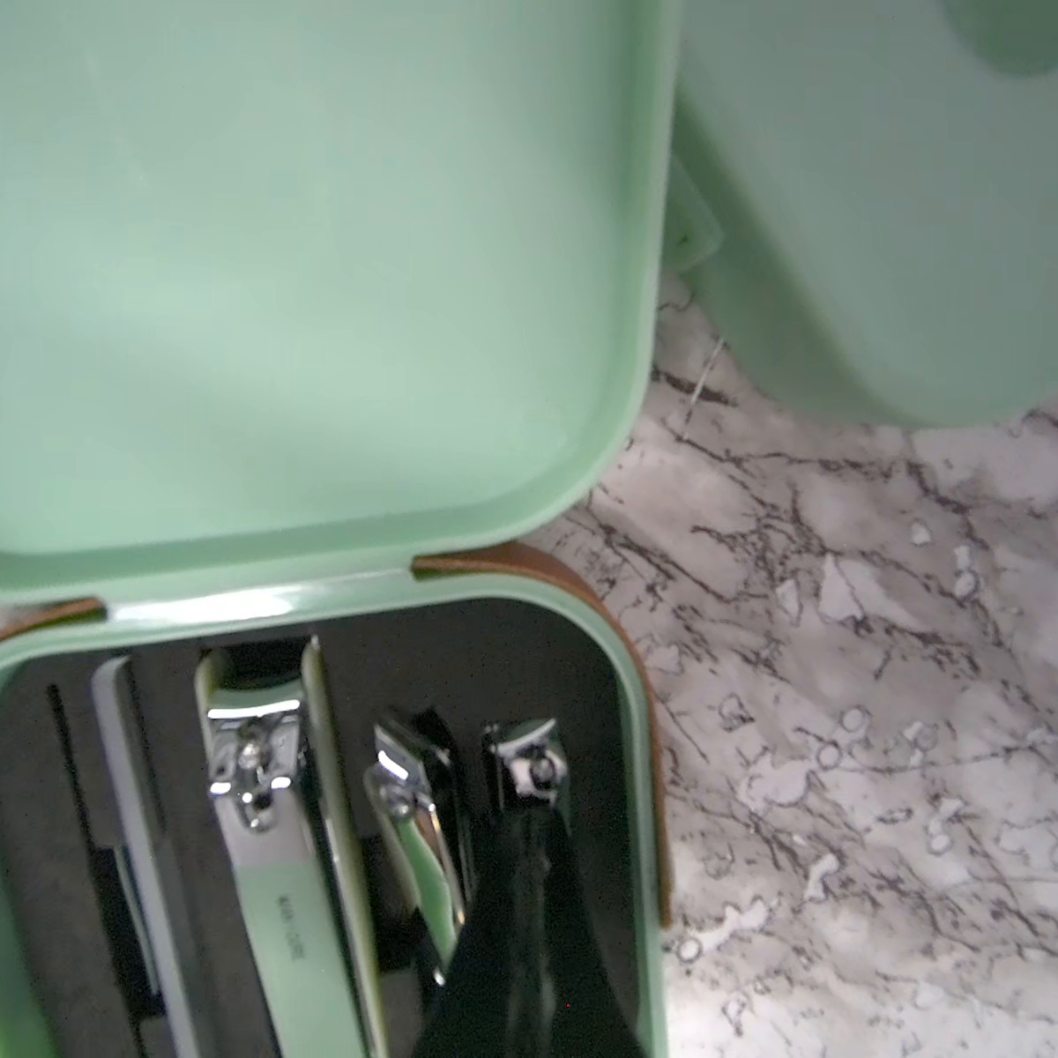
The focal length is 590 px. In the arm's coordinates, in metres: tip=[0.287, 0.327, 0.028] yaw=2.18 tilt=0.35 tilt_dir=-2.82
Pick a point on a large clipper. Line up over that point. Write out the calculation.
Large clipper: pixel (274, 844)
Spot straight below the gripper: (525, 788)
Offset right in the image ~ -0.041 m
Offset up in the image ~ 0.002 m
Image right, in the arm's axes = (cos(yaw), sin(yaw)) = (cos(2.18), sin(2.18)) = (-0.572, 0.820)
Image up, in the arm's axes = (-sin(yaw), cos(yaw)) = (-0.820, -0.572)
Move = offset right * image right + offset up * image up = -0.041 * (-0.572, 0.820) + 0.002 * (-0.820, -0.572) = (0.022, -0.035) m
Goal = tip + move = (0.287, 0.327) + (0.022, -0.035) = (0.309, 0.292) m
Length of the move = sqrt(0.022**2 + (-0.035)**2) = 0.041 m
Lined up before the move (within 0.02 m)? 0.041 >= 0.02, so no
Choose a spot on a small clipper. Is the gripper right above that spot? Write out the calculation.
Small clipper: pixel (519, 755)
Spot straight below the gripper: (525, 788)
Offset right in the image ~ -0.003 m
Offset up in the image ~ 0.014 m
Image right, in the arm's axes = (cos(yaw), sin(yaw)) = (cos(2.18), sin(2.18)) = (-0.572, 0.820)
Image up, in the arm's axes = (-sin(yaw), cos(yaw)) = (-0.820, -0.572)
Move = offset right * image right + offset up * image up = -0.003 * (-0.572, 0.820) + 0.014 * (-0.820, -0.572) = (-0.010, -0.010) m
Goal = tip + move = (0.287, 0.327) + (-0.010, -0.010) = (0.277, 0.317) m
Length of the move = sqrt((-0.010)**2 + (-0.010)**2) = 0.014 m
Lined up (within 0.02 m)? 0.014 < 0.02, so yes
